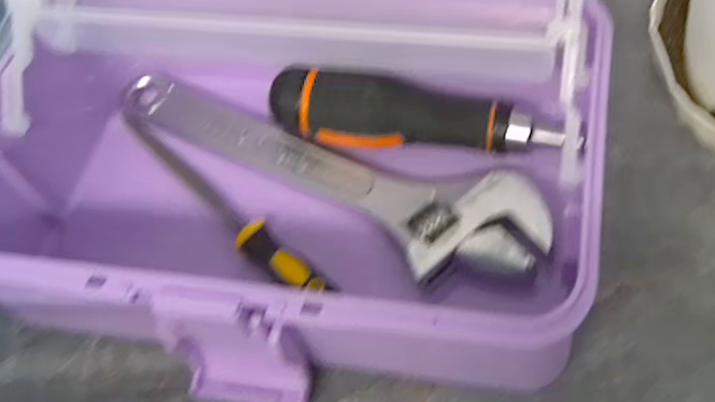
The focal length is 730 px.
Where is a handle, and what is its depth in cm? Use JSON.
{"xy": [346, 108], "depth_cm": 34.7}
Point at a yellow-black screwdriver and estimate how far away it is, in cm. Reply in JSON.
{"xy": [260, 247], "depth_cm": 33.4}
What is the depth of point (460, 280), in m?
0.326
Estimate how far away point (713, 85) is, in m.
0.340
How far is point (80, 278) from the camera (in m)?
0.260
